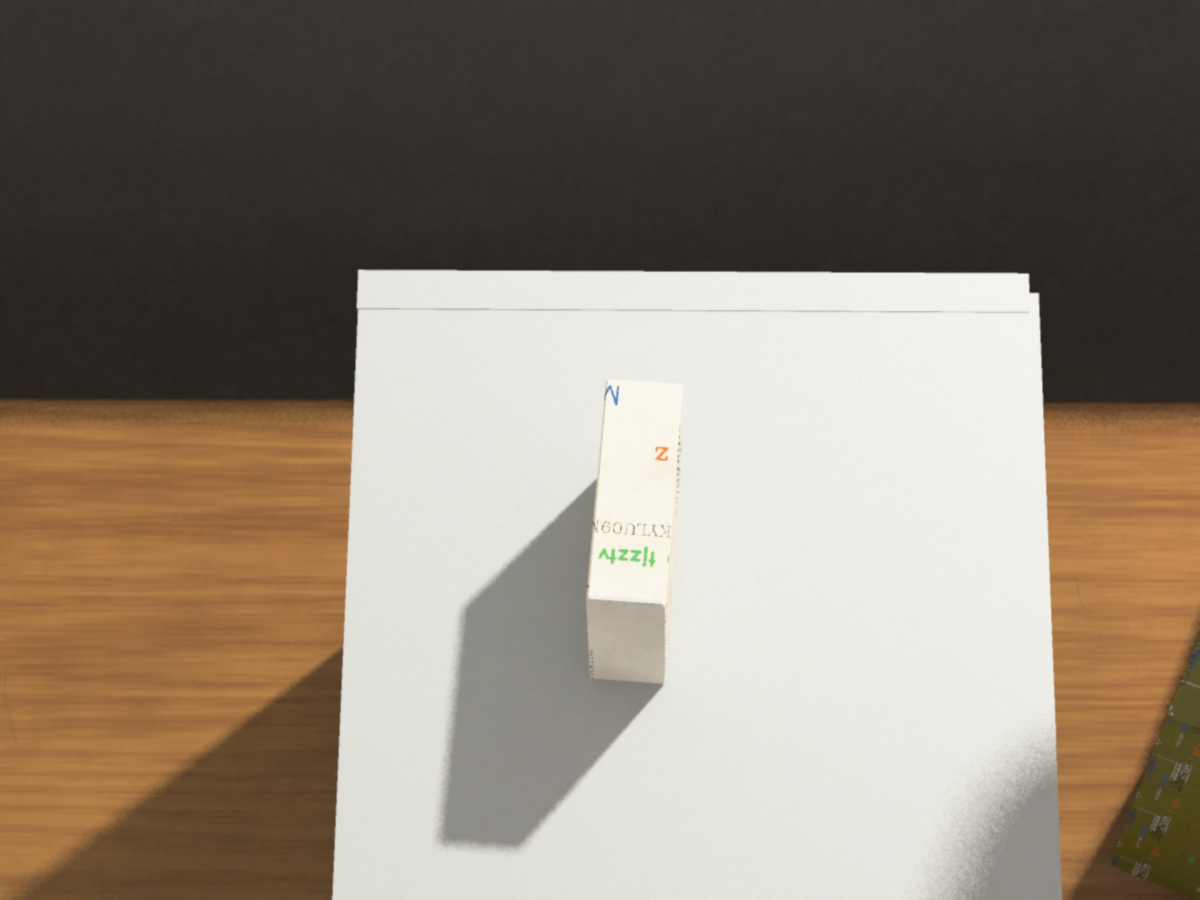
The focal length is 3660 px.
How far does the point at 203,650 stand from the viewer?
1.67 metres

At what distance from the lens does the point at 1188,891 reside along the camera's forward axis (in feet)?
5.29

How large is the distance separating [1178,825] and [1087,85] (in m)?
0.35

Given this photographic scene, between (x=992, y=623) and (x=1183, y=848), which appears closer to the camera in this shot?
(x=992, y=623)

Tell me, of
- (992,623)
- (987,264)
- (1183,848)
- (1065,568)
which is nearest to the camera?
(992,623)

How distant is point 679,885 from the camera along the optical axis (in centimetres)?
128.0

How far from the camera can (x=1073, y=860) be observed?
1628 millimetres

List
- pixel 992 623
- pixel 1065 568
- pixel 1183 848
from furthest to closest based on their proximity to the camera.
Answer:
pixel 1065 568 → pixel 1183 848 → pixel 992 623

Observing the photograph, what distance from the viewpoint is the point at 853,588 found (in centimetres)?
132.4

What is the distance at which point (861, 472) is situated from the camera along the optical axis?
1.34 meters

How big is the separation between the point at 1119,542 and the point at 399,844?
20.35 inches

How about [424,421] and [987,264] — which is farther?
[987,264]

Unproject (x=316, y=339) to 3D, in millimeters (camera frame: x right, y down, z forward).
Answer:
(-150, -59, 1940)

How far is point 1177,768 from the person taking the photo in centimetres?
149.0

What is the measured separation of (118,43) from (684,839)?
1.799 ft

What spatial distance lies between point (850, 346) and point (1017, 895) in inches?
8.61

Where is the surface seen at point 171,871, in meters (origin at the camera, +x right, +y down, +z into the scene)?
(-0.191, 0.188, 1.632)

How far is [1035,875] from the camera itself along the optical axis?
1.28 m

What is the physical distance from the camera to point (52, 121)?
1724 millimetres

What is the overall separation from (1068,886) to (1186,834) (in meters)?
0.09

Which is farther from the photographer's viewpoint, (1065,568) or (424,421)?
(1065,568)

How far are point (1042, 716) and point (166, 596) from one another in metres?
0.52

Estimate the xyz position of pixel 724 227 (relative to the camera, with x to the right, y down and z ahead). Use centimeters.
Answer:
(6.2, -11.0, 181.7)
